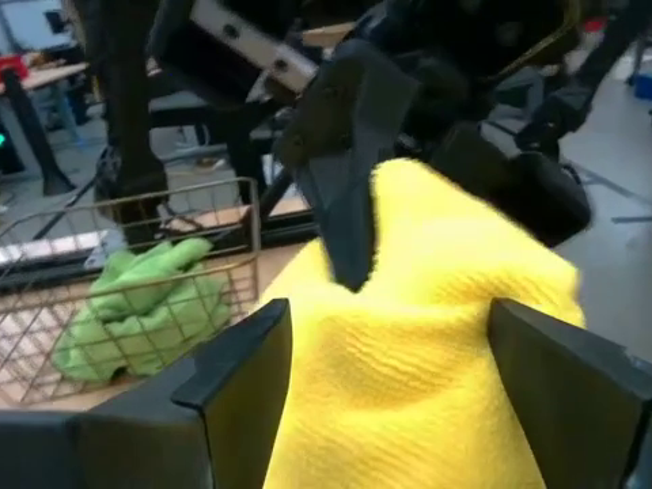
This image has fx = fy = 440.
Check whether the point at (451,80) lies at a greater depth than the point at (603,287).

No.

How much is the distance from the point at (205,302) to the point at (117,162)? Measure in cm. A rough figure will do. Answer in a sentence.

I'd say 22 centimetres.

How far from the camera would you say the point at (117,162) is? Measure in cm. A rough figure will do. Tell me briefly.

Depth: 54 centimetres.

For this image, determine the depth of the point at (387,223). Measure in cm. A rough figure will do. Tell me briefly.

Close to 13 centimetres.

